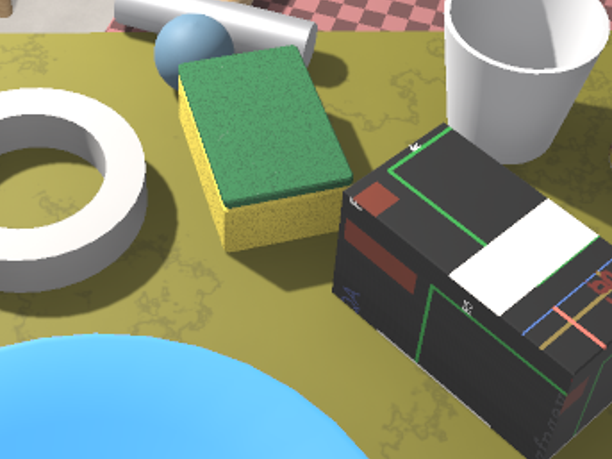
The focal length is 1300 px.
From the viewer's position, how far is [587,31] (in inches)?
25.83

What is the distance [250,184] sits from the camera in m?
0.61

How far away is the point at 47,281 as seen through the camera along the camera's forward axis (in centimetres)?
60.4

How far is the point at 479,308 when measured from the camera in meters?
0.53

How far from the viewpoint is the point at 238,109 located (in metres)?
0.64

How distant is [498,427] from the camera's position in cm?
56.7

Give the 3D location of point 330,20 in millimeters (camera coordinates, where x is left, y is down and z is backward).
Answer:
(-14, -120, -748)

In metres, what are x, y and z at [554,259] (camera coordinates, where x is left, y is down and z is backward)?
(-0.103, 0.013, -0.542)

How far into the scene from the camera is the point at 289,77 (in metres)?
0.66

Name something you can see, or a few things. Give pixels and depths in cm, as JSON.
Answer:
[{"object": "box", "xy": [495, 290], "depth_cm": 53.0}]

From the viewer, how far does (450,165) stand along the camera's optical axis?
0.57 m
